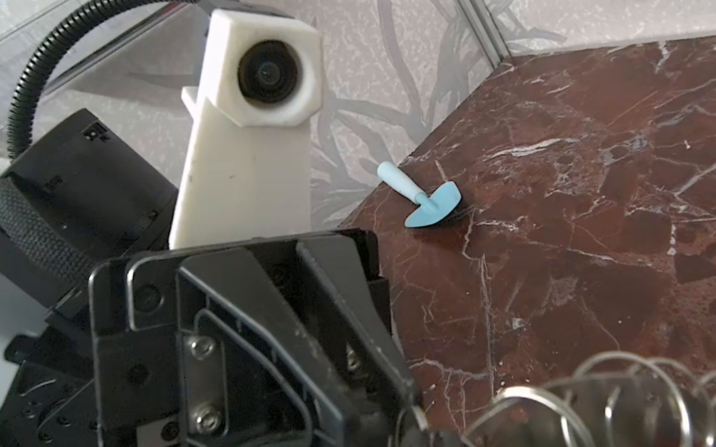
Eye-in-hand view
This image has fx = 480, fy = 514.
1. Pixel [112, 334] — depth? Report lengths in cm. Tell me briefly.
By my estimate, pixel [112, 334] is 16.6 centimetres from the camera.
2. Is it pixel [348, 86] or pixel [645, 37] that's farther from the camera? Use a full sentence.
Comparing how far pixel [348, 86] and pixel [645, 37] are from the camera, the farther is pixel [348, 86].
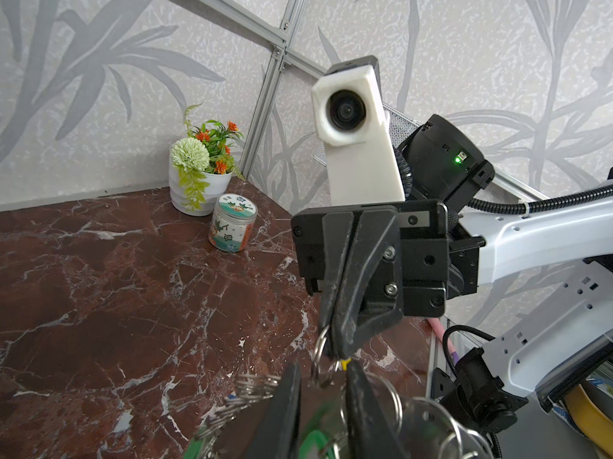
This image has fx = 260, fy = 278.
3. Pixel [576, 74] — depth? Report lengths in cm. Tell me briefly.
By my estimate, pixel [576, 74] is 47.6 centimetres from the camera.
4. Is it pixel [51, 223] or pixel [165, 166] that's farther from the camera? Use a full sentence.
Comparing how far pixel [51, 223] and pixel [165, 166] are from the camera, the farther is pixel [165, 166].
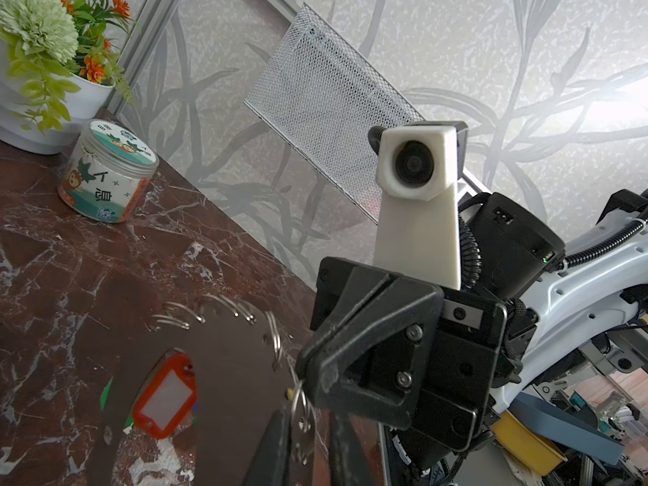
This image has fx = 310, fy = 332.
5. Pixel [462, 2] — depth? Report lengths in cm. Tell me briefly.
By my estimate, pixel [462, 2] is 60.2 centimetres from the camera.
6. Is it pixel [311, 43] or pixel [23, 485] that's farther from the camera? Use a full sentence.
Comparing how far pixel [311, 43] and pixel [23, 485] are from the camera, the farther is pixel [311, 43].
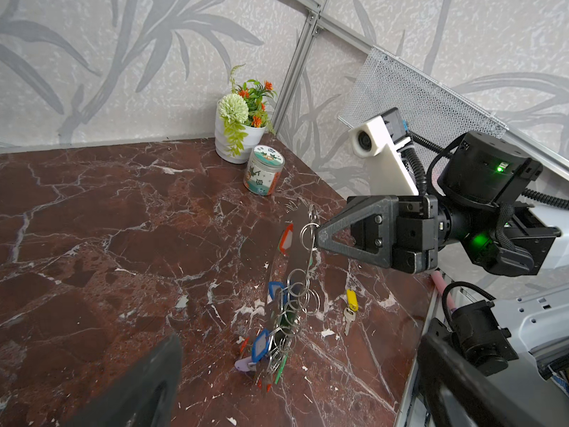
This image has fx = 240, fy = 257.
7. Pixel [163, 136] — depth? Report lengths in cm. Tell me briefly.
By my estimate, pixel [163, 136] is 64.8 centimetres from the camera.
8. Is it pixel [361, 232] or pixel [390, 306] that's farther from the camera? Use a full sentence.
Comparing how far pixel [361, 232] and pixel [390, 306] are from the camera, the farther is pixel [390, 306].
